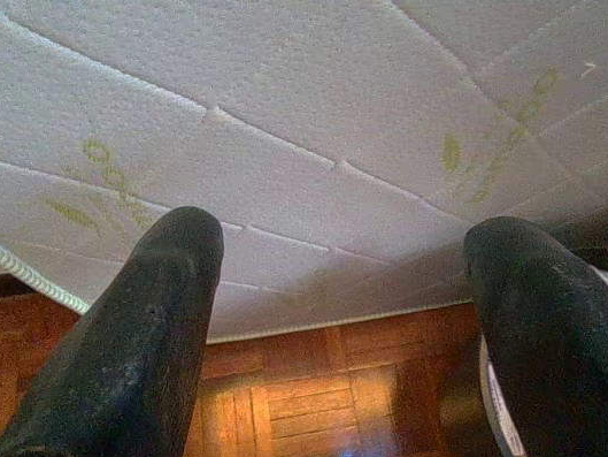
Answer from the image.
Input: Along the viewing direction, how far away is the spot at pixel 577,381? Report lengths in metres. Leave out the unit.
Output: 0.063
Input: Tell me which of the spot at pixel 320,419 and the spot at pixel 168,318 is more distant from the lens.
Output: spot at pixel 320,419
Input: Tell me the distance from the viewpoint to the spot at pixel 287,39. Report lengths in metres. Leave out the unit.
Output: 0.229
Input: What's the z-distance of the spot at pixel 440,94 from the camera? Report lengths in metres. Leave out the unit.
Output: 0.283
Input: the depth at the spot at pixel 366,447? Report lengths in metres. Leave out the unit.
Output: 0.661
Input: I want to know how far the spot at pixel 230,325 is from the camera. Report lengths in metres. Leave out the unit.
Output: 0.629
